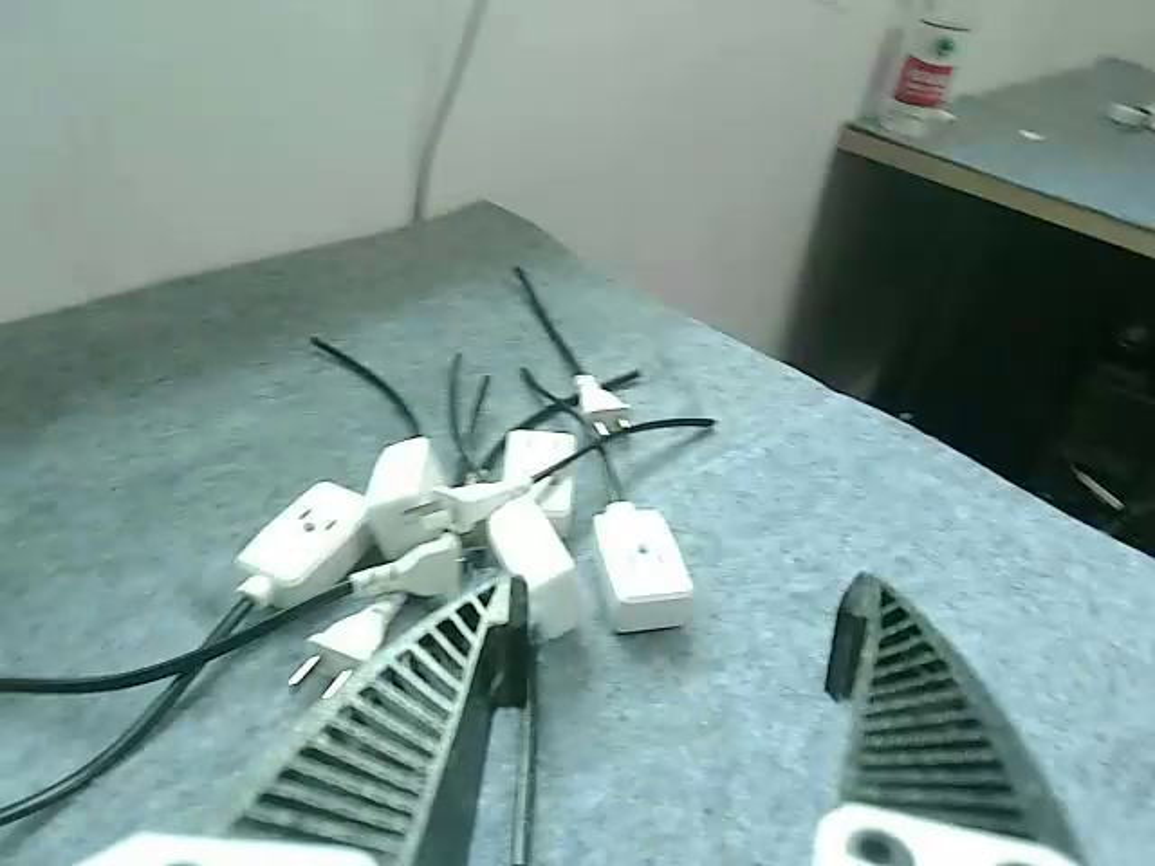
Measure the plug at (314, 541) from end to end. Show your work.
Actual span ≈ 5.5 cm
Endpoints: (252, 597), (361, 500)
Span in pixels = sqrt((361 - 252)^2 + (597 - 500)^2) = 146 px
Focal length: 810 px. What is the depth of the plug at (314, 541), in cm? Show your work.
Distance from the camera = focal length * actual span / span in pixels = 810 * 5.5 / 146 = 30.5 cm
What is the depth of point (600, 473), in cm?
38.9
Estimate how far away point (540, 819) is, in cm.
24.8
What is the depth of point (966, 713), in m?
0.091
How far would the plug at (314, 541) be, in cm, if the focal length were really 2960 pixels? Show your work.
Distance from the camera = focal length * actual span / span in pixels = 2960 * 5.5 / 146 = 111.5 cm
